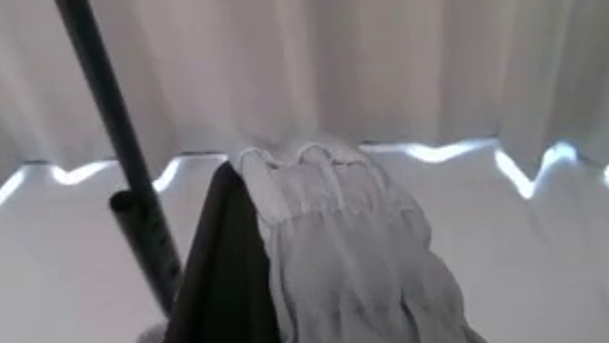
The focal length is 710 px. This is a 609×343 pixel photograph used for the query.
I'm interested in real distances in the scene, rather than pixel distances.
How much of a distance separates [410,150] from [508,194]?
0.224 meters

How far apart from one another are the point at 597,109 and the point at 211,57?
0.760 m

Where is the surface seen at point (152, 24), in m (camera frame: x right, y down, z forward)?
(-0.299, -0.286, 1.352)

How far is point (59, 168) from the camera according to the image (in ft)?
5.354

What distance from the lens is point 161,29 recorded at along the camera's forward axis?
135.6cm

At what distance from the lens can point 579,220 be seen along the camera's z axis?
1458mm

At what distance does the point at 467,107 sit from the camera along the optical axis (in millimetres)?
1513

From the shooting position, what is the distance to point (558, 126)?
1466 millimetres

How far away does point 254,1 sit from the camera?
1297 millimetres

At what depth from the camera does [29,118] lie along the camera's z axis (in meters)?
1.536

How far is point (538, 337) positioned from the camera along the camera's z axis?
130.3 centimetres

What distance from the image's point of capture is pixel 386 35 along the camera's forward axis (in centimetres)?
137.4

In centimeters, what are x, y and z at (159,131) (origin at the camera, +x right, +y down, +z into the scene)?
(-32.9, -8.9, 155.4)

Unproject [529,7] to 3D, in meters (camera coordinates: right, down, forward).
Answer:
(0.384, -0.283, 1.283)
